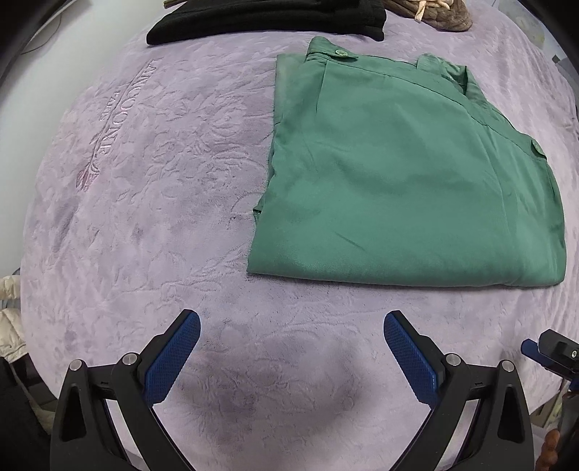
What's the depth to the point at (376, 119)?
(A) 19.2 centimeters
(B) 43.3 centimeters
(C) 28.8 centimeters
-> A
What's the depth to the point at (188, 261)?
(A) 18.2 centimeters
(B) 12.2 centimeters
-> A
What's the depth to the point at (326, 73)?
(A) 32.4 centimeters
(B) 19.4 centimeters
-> B
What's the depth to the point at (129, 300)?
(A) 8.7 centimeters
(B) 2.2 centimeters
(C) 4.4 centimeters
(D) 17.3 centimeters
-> D
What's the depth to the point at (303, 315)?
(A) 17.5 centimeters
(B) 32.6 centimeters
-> A
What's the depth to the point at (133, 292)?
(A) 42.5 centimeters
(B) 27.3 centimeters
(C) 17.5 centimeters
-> C
